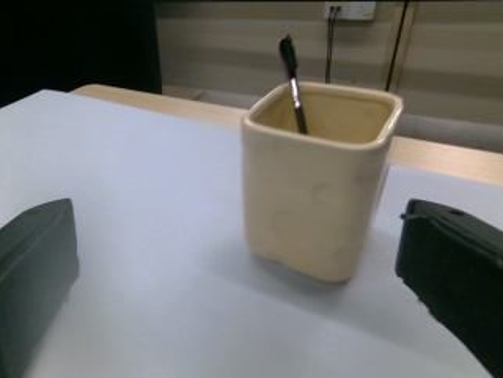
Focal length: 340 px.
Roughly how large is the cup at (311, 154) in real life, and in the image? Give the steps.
True size ~ 12.6 cm
Endpoints: (285, 264), (329, 85)
Size in the image = sqrt((329 - 285)**2 + (264 - 85)**2) = 184 px
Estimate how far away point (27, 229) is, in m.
0.074
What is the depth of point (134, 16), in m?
1.224
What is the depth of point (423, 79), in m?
1.234
